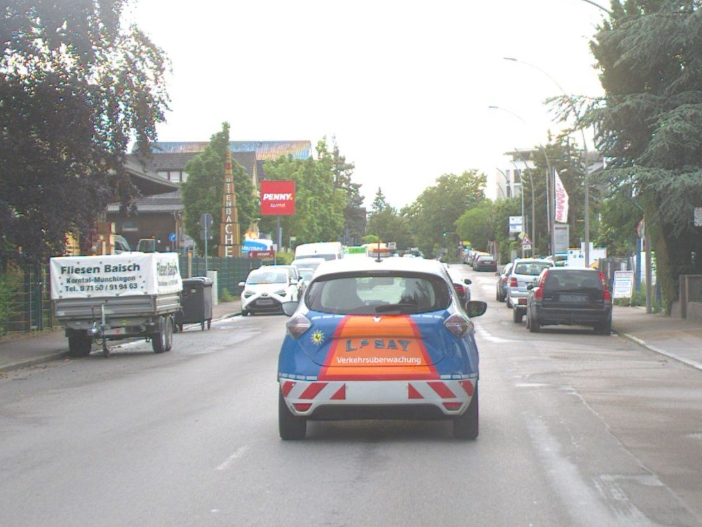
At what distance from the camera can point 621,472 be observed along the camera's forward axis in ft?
50.3

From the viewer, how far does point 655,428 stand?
19.1 meters

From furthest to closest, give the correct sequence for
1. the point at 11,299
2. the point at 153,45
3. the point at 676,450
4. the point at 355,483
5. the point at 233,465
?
the point at 153,45 > the point at 11,299 > the point at 676,450 > the point at 233,465 > the point at 355,483

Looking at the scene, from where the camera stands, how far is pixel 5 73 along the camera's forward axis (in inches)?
1769

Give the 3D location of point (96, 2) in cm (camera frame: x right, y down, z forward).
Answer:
(-511, -522, 4440)

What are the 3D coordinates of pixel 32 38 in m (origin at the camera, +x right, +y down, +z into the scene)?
(-6.45, -4.55, 44.82)

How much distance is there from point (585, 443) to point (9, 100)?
98.7ft

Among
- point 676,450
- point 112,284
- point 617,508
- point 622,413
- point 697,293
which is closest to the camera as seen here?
point 617,508

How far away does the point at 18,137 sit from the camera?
158ft

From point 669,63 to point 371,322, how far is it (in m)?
37.3

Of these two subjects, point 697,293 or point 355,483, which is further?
point 697,293

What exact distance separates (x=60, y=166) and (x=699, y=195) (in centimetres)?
1352

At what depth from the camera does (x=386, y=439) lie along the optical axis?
17.9 m

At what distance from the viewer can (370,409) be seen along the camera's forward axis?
17601mm

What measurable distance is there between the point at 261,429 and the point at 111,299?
64.5ft

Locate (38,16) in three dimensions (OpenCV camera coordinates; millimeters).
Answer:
(-6310, -4962, 44587)

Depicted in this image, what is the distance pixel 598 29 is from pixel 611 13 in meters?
0.56

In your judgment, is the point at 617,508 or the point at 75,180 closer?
the point at 617,508

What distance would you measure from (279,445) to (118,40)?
2805 centimetres

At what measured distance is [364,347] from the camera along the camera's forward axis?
17644mm

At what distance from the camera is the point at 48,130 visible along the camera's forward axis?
45.6m

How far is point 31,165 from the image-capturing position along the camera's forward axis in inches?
1794

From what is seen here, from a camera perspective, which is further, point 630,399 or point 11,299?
point 11,299
